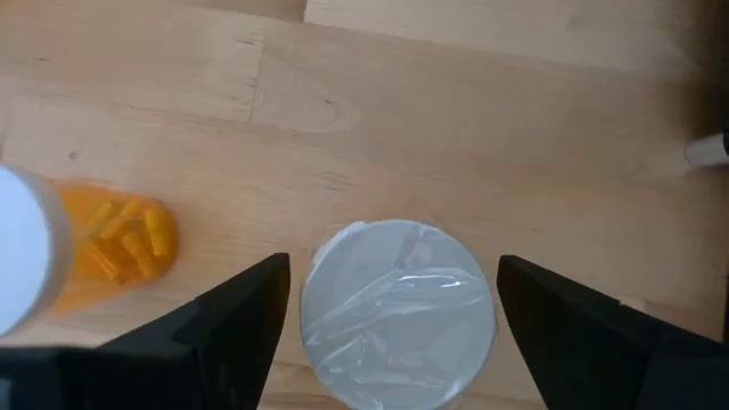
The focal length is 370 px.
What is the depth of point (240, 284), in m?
0.082
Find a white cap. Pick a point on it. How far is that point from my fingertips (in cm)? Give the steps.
Where the fingertips would meet: at (399, 269), depth ≈ 10.9 cm
White cap: at (37, 240), depth ≈ 8.3 cm
Forward = object depth − fingertip depth = 8.3 − 10.9 = -2.6 cm
Right of the fingertips ≈ -8.5 cm
Down from the fingertips ≈ -1.1 cm
Total distance = √(forward² + right² + down²) = √((-2.6)² + (-8.5)² + (-1.1)²) = 9.0 cm
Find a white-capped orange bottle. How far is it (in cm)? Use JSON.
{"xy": [89, 234], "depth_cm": 10.3}
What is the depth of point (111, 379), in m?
0.040
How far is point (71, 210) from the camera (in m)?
0.101
